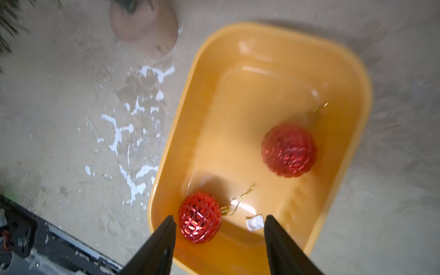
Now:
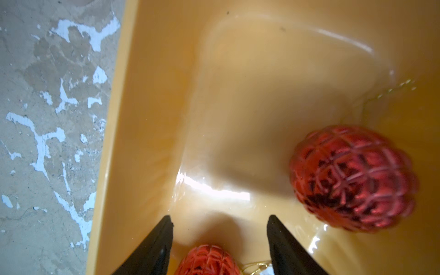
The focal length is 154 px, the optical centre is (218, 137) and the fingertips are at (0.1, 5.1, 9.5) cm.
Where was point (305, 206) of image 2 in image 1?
[266, 164]
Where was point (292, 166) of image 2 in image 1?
[262, 145]
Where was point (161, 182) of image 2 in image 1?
[189, 158]
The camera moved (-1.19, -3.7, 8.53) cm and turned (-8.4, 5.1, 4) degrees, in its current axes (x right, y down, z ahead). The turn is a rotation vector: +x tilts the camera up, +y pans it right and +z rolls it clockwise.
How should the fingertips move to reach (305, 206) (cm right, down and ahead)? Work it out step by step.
Match in image 1: (266, 164)
Lens distortion: small
With the camera's turn undone = (266, 164) rotated by (8.4, -5.1, -4) degrees = (252, 138)
Parallax in y = 138 − 206 = -68 px
Pixels from centre = 138 − 137 = 1 px
Depth = (focal length × move down − pixels from centre × move ahead) ÷ parallax = (154 × (-3.7) − 1 × 8.53) ÷ (-68) = (-569.8 − 8.53) ÷ (-68) = -578.33 ÷ (-68) = 8.5 cm
Right of the camera ≈ 4.8 cm
Down from the camera ≈ 3.6 cm
Offset = (right, down, depth) − fingertips = (4.8, 3.6, 8.5) − (0.1, 5.1, 9.5) = (4.7, -1.5, -1.0) cm
Between the fingers? no
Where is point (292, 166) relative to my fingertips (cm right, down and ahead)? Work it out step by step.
Match in image 1: (262, 145)
Lens distortion: small
With the camera's turn undone = (262, 145) rotated by (8.4, -5.1, -4) degrees = (247, 120)
Parallax in y = 120 − 166 = -46 px
Pixels from centre = 120 − 137 = -17 px
Depth = (focal length × move down − pixels from centre × move ahead) ÷ parallax = (154 × (-3.7) − (-17) × 8.53) ÷ (-46) = (-569.8 − (-145.01)) ÷ (-46) = -424.79 ÷ (-46) = 9.2 cm
Right of the camera = (x − centre x) × depth ÷ focal length = (292 − 218) × 9.2 ÷ 154 = 4.4 cm
Down from the camera = (y − centre y) × depth ÷ focal length = (166 − 137) × 9.2 ÷ 154 = 1.7 cm
Offset = (right, down, depth) − fingertips = (4.4, 1.7, 9.2) − (0.1, 5.1, 9.5) = (4.3, -3.4, -0.3) cm
Between the fingers? no
